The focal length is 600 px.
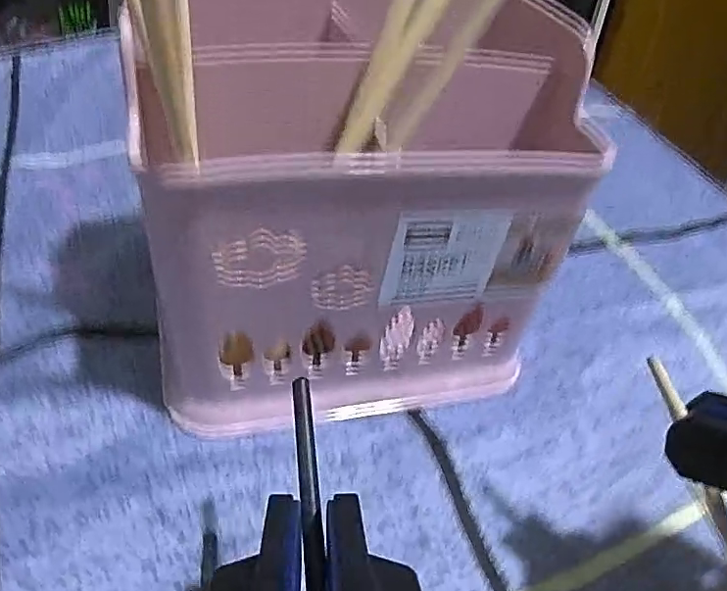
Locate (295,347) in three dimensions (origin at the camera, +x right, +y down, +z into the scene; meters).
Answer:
(-0.022, 0.017, 0.197)

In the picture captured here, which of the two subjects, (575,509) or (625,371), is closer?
(575,509)

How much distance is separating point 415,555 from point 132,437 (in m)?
0.108

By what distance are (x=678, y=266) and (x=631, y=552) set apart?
195 mm

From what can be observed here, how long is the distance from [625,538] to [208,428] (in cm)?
16.2

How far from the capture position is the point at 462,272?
19.2 cm

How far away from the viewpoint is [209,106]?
0.172m

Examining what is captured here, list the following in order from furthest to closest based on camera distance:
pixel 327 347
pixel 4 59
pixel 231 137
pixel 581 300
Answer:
pixel 4 59 → pixel 581 300 → pixel 327 347 → pixel 231 137

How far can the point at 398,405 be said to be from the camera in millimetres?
227

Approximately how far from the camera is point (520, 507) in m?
0.205

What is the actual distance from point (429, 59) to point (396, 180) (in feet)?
0.180

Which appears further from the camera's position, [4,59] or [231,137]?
[4,59]

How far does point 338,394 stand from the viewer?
0.720 feet

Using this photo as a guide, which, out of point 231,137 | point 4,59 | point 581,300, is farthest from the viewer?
point 4,59

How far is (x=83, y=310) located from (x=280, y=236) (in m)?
0.128

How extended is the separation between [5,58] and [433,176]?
415mm

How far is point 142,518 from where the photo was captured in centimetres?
17.9

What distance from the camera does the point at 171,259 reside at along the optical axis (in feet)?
0.521

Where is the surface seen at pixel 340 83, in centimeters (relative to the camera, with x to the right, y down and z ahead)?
(-0.6, -6.7, 18.1)

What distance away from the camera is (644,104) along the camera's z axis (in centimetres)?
151.9

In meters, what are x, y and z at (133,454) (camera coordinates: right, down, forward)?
(-0.081, 0.055, 0.195)

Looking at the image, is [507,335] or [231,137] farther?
[507,335]

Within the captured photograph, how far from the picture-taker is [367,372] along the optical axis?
0.217 m
